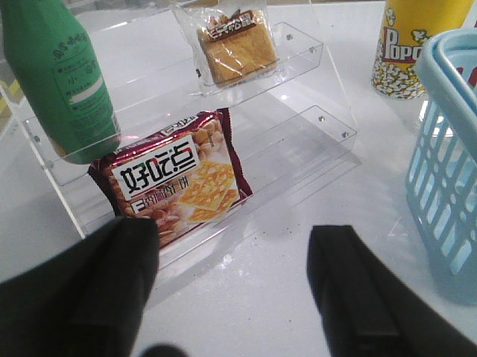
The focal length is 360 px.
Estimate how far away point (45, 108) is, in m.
0.308
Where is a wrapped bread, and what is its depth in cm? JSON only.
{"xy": [234, 46], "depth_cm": 40.7}
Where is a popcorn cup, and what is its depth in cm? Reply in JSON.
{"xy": [406, 44], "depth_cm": 51.2}
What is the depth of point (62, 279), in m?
0.080
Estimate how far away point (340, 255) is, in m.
0.096
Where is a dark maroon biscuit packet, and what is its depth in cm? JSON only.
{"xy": [175, 178], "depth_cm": 35.6}
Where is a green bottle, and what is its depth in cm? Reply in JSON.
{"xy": [59, 75], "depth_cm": 28.8}
